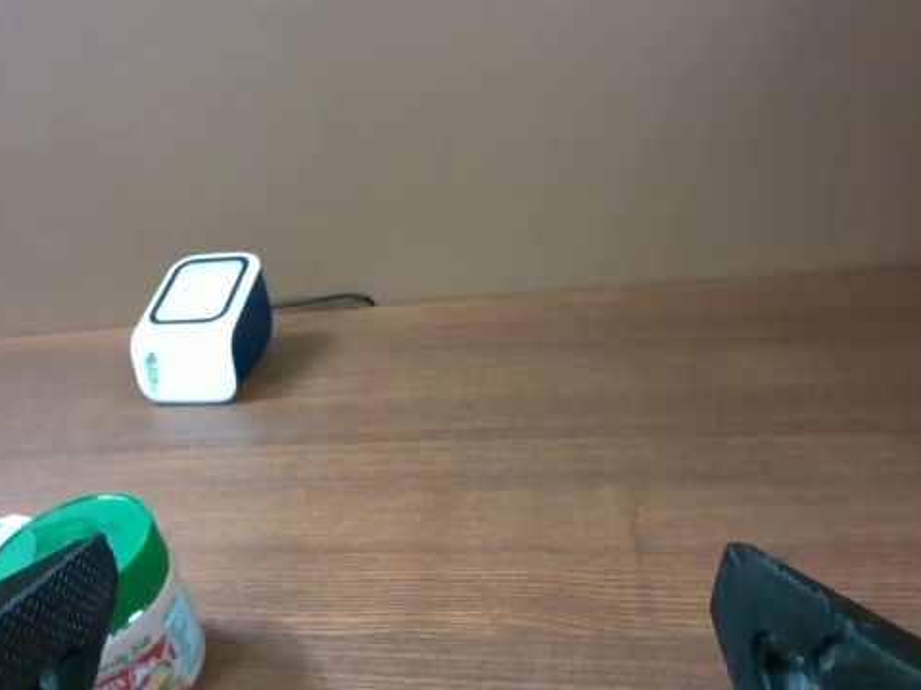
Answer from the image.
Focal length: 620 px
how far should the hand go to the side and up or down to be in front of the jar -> 0.102 m left, 0.135 m down.
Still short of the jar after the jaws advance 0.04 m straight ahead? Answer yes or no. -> Yes.
